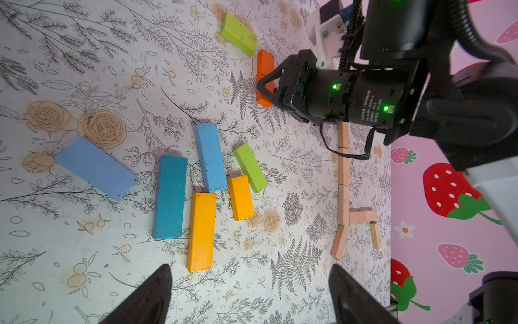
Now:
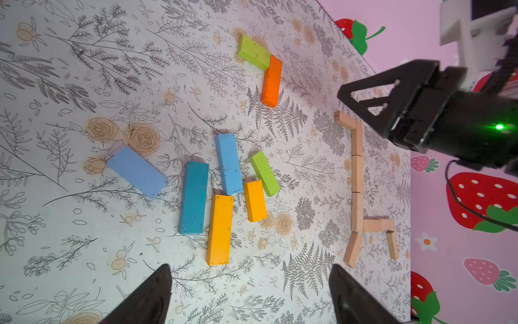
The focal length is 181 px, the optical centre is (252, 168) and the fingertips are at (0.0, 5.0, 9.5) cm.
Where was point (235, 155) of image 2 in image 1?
[218, 148]
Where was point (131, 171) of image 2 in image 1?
[89, 168]
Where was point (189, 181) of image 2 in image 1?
[164, 178]
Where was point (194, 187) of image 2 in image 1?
[171, 185]
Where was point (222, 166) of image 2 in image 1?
[202, 160]
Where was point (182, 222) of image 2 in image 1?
[156, 225]
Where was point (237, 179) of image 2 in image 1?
[220, 174]
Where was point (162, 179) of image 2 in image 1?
[131, 176]
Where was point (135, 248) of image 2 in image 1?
[99, 260]
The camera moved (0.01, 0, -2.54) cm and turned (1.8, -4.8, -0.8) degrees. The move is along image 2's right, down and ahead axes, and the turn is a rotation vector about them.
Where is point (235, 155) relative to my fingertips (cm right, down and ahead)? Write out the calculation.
Match in image 1: (218, 148)
Lens distortion: small
Corrected for the turn = (218, 148) rotated by (-1.8, 4.8, 0.8) degrees = (234, 154)
Disparity in x = 234 - 235 = -1 px, too small to triangulate
Estimated depth: about 27.8 cm
Right of the camera: about -2.5 cm
Down from the camera: about -1.8 cm
From the fingertips = (right, down, depth) - fingertips = (-2.5, -1.8, 27.8) - (0.0, 5.0, 9.5) = (-2.5, -6.8, 18.3) cm
Between the fingers? no
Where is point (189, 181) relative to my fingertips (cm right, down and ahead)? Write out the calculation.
Match in image 1: (164, 178)
Lens distortion: small
Corrected for the turn = (164, 178) rotated by (-1.8, 4.8, 0.8) degrees = (182, 182)
Disparity in x = 182 - 189 = -7 px, too small to triangulate
Estimated depth: about 23.8 cm
Right of the camera = (x - centre x) * depth / focal length = (189 - 252) * 23.8 / 181 = -8.3 cm
Down from the camera = (y - centre y) * depth / focal length = (181 - 168) * 23.8 / 181 = 1.7 cm
From the fingertips = (right, down, depth) - fingertips = (-8.3, 1.7, 23.8) - (0.0, 5.0, 9.5) = (-8.3, -3.3, 14.3) cm
Between the fingers? no
